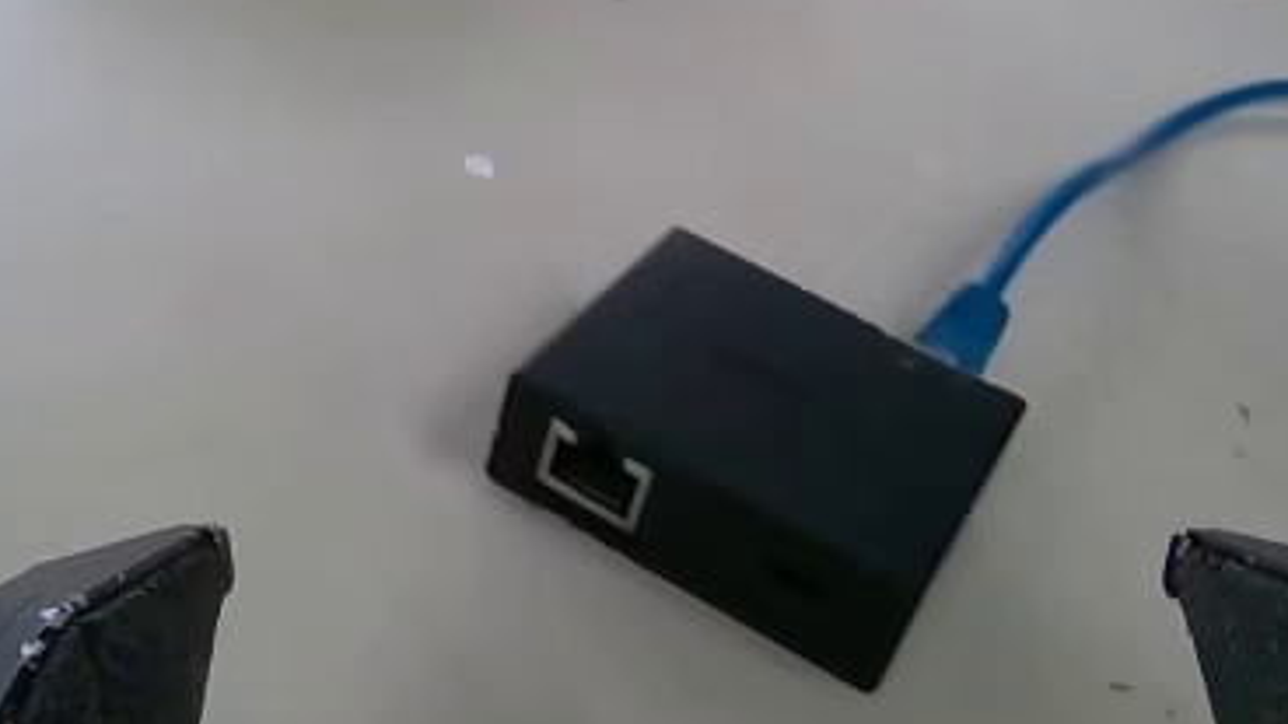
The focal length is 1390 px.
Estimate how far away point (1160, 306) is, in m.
0.25
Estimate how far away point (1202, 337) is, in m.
0.25
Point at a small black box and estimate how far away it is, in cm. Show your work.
Position in the image: (775, 456)
Edge pixels: (556, 340), (946, 547)
Apparent size = √((946 − 556)² + (547 − 340)²) = 442 px
Physical size ≈ 5.5 cm
Distance from the camera = focal length × physical size / apparent size = 1390 × 5.5 / 442 = 17.3 cm
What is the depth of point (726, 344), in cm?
18.8
